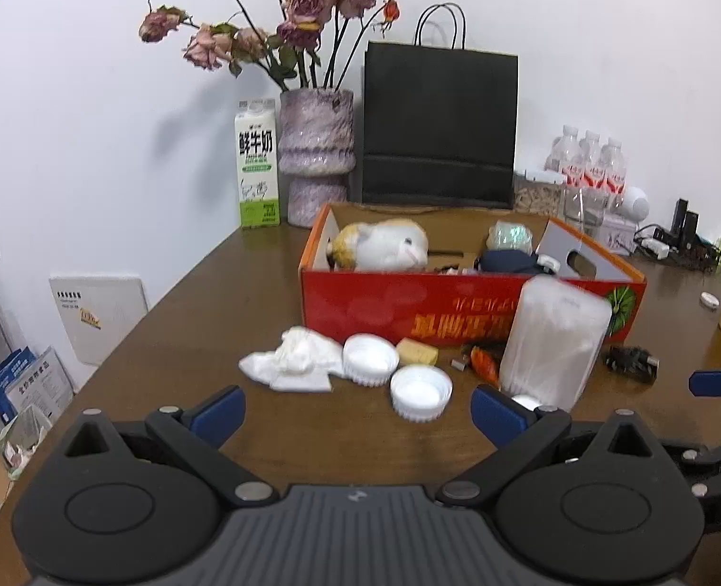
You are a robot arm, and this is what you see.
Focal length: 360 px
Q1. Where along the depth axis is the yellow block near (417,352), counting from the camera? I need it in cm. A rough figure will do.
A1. 27 cm

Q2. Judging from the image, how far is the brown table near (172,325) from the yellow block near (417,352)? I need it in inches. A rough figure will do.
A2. 9 in

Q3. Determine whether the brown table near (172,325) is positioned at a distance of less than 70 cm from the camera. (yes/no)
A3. Yes

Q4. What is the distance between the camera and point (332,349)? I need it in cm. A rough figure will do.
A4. 27 cm

